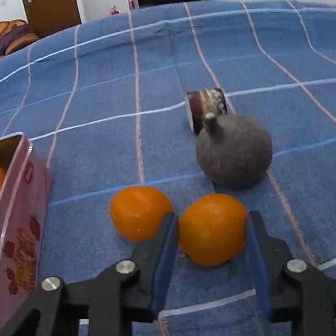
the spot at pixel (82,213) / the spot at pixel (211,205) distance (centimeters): 9.7
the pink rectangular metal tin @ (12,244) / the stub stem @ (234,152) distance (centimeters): 14.5
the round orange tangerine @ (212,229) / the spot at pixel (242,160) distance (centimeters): 4.8
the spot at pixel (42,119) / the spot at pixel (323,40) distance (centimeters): 42.1
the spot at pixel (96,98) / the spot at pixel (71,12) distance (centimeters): 423.3
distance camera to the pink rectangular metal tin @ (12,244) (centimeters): 12.7
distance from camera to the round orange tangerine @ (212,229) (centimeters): 11.3
